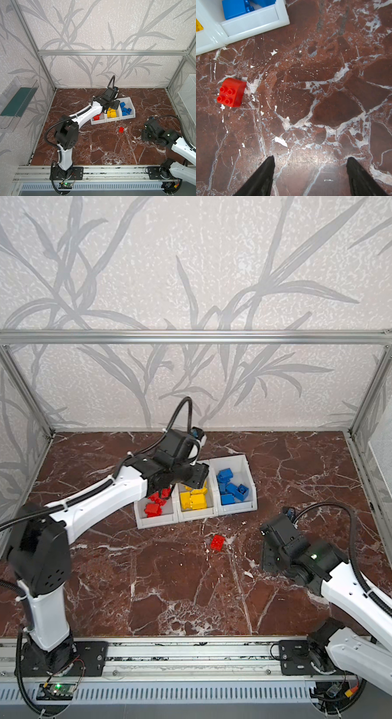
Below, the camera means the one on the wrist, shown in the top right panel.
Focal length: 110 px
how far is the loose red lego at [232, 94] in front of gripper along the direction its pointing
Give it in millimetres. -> 115mm.
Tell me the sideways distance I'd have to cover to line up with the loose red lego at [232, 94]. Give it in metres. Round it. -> 0.13m to the left.
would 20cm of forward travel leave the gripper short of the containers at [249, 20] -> No.
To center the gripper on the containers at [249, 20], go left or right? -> Left.
